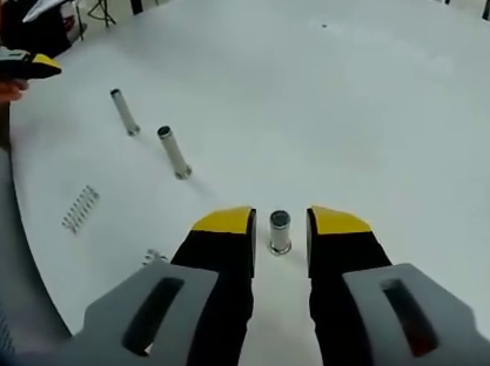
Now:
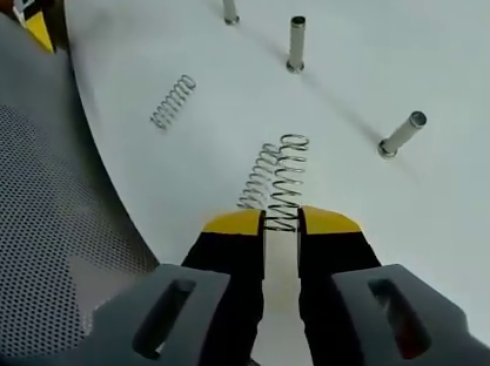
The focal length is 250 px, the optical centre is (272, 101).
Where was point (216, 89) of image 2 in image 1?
[114, 197]
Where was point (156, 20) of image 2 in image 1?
[75, 129]
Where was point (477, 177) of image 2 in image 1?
[410, 251]
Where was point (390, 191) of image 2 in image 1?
[287, 290]
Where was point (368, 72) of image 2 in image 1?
[259, 166]
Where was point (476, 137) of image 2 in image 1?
[403, 207]
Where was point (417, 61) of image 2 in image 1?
[320, 142]
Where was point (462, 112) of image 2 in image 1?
[380, 184]
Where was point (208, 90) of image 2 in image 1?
[108, 198]
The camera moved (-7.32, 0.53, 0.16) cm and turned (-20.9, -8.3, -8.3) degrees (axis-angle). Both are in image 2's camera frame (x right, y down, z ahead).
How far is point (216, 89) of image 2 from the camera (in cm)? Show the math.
In image 1: (114, 197)
Lens distortion: too large to triangulate
Depth: about 21.9 cm
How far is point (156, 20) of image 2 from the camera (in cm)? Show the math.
In image 1: (75, 129)
Lens distortion: too large to triangulate
Depth: about 27.4 cm
